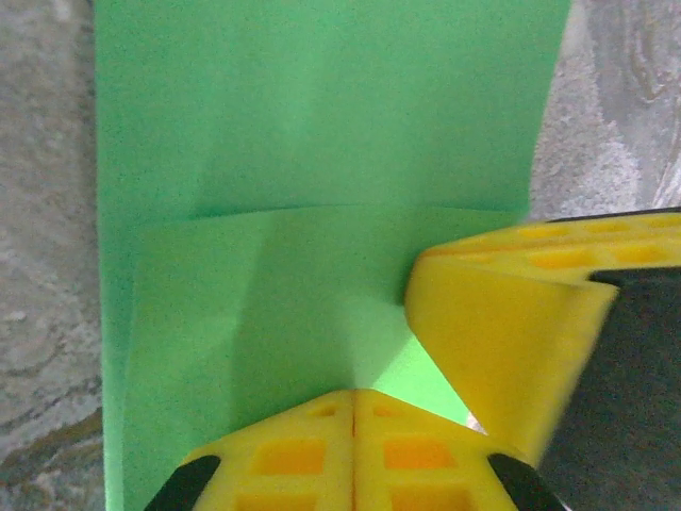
Please identify which of the point at x=178, y=61 and the point at x=438, y=164 is nearest the camera. Pretty sure it's the point at x=178, y=61.
Can you tell how far the point at x=291, y=240 is from the camera? Measure in centimetres. Looks like 7.1 centimeters.
In this image, which is closer: the point at x=472, y=194 or the point at x=266, y=447? It looks like the point at x=266, y=447 is nearer.
Distance from camera to the point at x=598, y=238: does it exceed 5.1 centimeters? True or false? true
Find the distance between the point at x=472, y=194 and the point at x=598, y=238. Measure in centimetres. About 2.8 centimeters, straight-line.
What's the range from the camera to the point at x=498, y=86? Measure in centimetres. Close to 9.2 centimeters.
